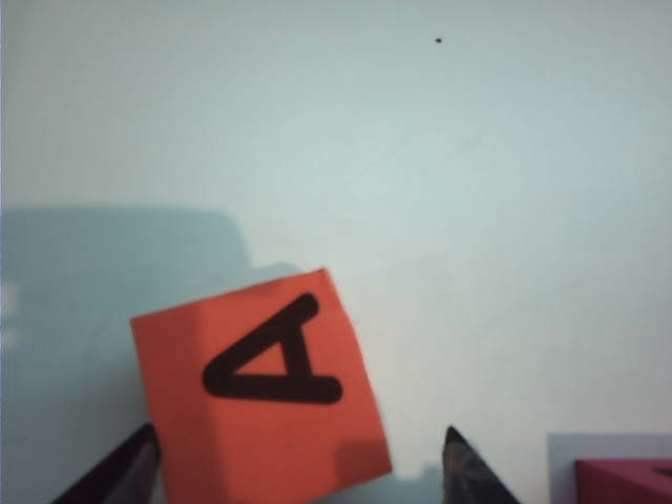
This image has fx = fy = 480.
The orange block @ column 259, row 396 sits 1.5 cm from the gripper's fingertips.
